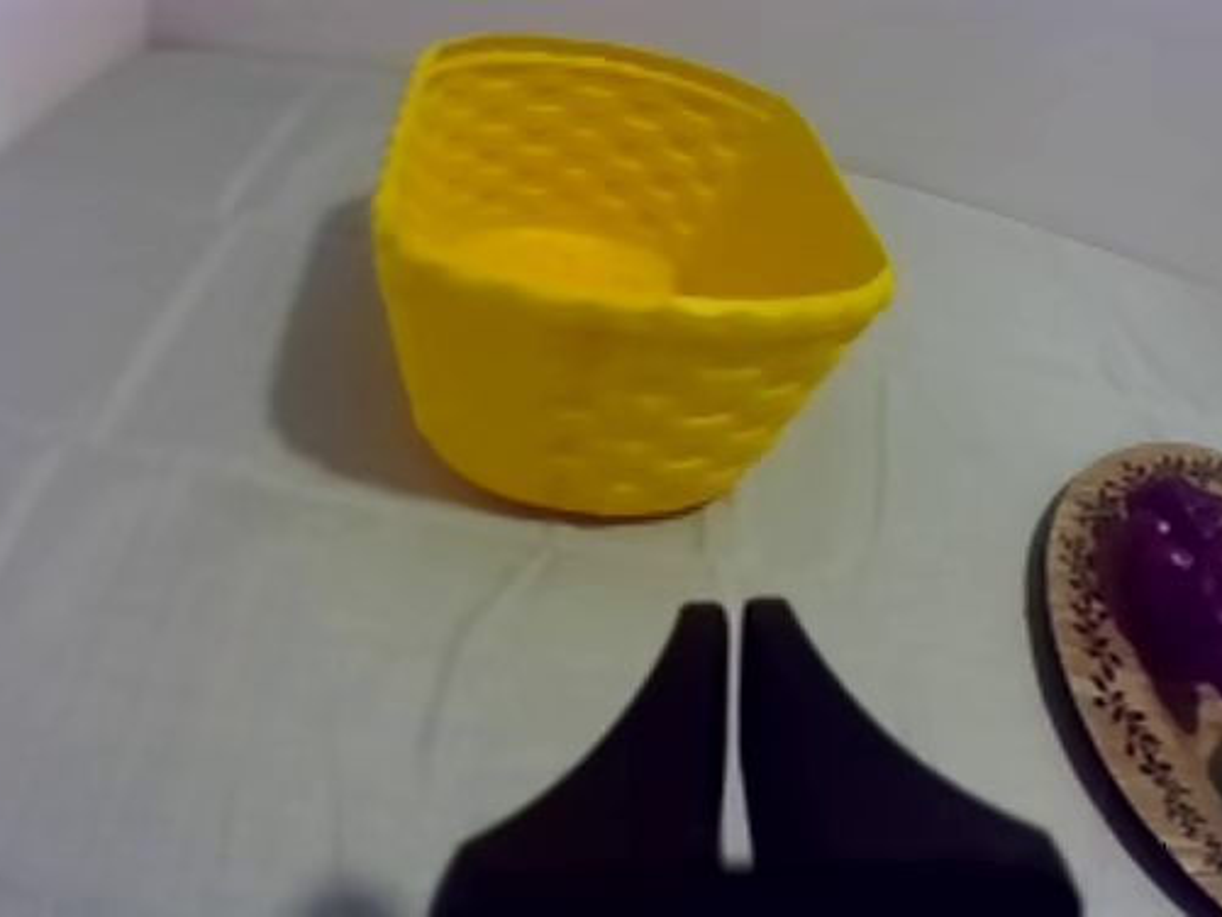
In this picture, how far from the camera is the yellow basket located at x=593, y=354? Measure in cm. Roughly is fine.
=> The camera is 30 cm from the yellow basket located at x=593, y=354.
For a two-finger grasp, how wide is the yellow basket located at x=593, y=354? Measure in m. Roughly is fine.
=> Something like 0.17 m.
